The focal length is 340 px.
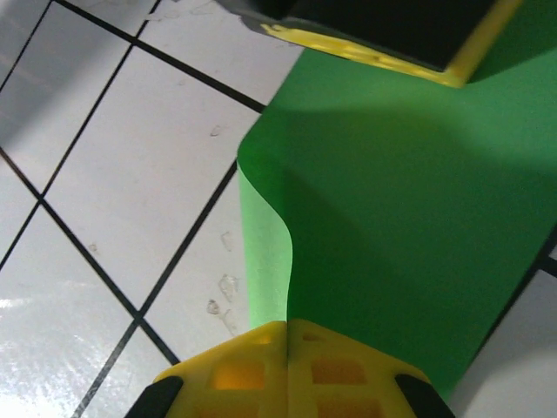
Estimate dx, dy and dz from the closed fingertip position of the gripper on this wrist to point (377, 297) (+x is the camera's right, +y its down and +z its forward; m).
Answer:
(0.028, -0.009, 0.011)

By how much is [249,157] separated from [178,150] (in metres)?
0.04

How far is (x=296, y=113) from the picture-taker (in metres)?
0.13

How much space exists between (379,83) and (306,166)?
3.8 cm

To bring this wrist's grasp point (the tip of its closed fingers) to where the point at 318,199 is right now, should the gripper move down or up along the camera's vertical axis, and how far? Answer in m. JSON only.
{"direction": "up", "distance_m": 0.039}

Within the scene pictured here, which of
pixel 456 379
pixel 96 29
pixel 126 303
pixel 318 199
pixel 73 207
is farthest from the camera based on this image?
pixel 96 29

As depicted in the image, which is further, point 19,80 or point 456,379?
point 19,80

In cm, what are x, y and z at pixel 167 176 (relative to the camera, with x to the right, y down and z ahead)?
(-4.9, -1.6, 15.2)

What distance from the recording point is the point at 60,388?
0.15 meters

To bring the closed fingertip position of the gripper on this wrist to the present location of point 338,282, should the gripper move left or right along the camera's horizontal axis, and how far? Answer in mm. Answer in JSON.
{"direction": "right", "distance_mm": 17}

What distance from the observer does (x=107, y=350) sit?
0.15 m

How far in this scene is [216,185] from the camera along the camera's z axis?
0.460ft

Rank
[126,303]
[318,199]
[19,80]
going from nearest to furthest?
[318,199]
[126,303]
[19,80]

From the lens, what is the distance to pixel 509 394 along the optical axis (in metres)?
0.09

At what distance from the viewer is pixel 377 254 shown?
0.11m

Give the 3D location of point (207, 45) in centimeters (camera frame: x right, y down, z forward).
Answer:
(-3.3, -7.7, 15.8)

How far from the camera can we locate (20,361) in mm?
170

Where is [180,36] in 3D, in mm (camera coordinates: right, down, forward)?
(-48, -86, 167)

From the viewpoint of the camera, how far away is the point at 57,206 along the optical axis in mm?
182

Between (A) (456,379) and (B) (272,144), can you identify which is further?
(B) (272,144)

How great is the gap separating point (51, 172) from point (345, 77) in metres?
0.17

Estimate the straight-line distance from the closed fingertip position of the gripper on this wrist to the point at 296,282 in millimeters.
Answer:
24

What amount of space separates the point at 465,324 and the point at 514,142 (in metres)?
0.05

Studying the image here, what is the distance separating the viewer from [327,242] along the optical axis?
113 mm

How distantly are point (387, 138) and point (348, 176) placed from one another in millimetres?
18

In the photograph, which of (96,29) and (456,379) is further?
(96,29)

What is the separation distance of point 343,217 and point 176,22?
0.439 feet
